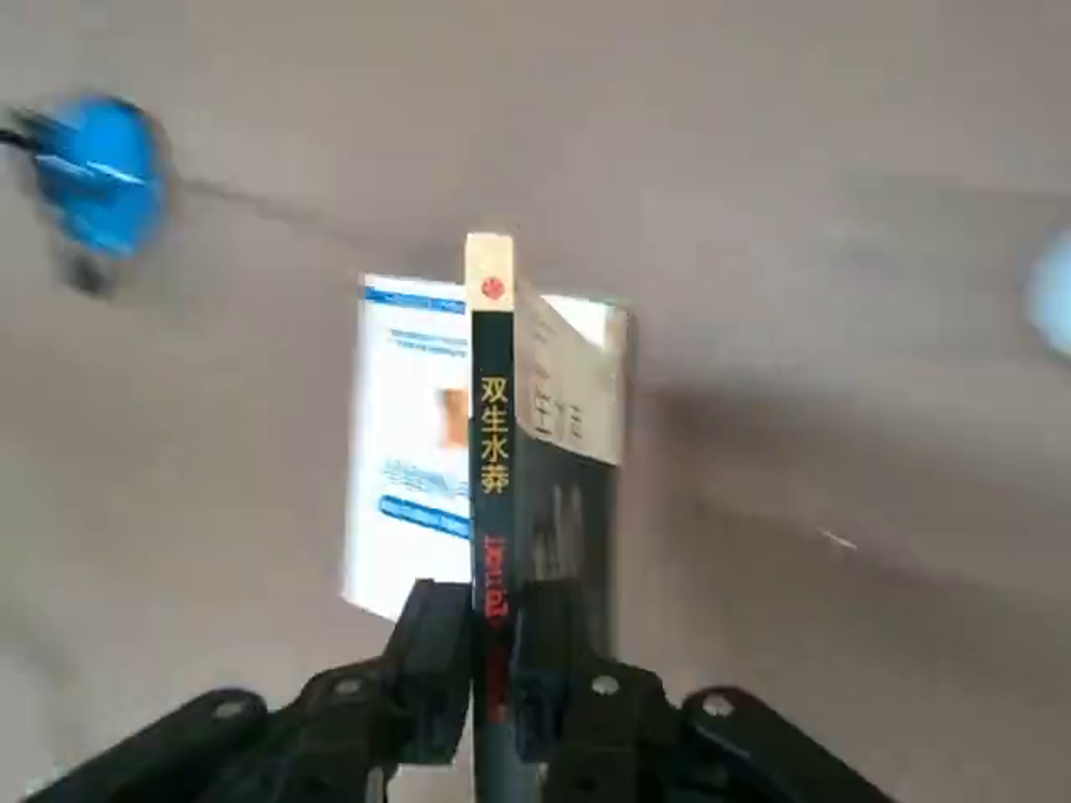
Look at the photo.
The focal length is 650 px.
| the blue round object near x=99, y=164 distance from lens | 58.2 centimetres. |
